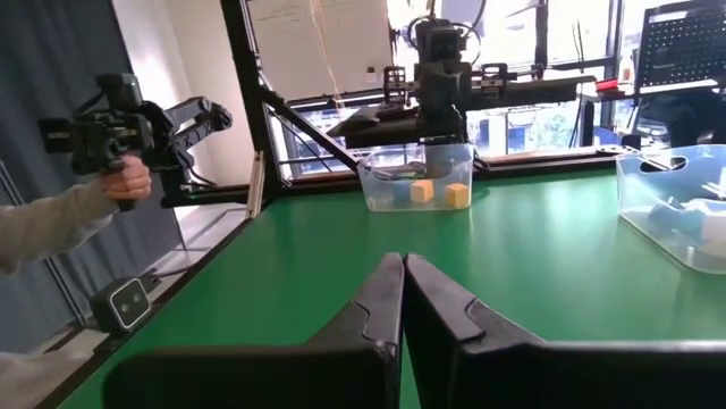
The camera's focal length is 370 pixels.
> Estimate the camera's range to the spot at <163, 78>.
(A) 2.8 m (B) 6.1 m
(A) 2.8 m
> Estimate the camera's range to the spot at <153, 74>.
(A) 5.2 m (B) 1.4 m (C) 2.7 m
(C) 2.7 m
> Estimate the camera's range to the spot at <231, 332>.
(A) 0.4 m (B) 0.6 m
(A) 0.4 m
> Estimate the camera's range to the spot at <157, 44>.
(A) 1.1 m (B) 4.5 m (C) 2.8 m (D) 1.7 m
(C) 2.8 m
> Estimate the camera's range to the spot at <401, 253>.
(A) 0.5 m (B) 0.4 m
(A) 0.5 m
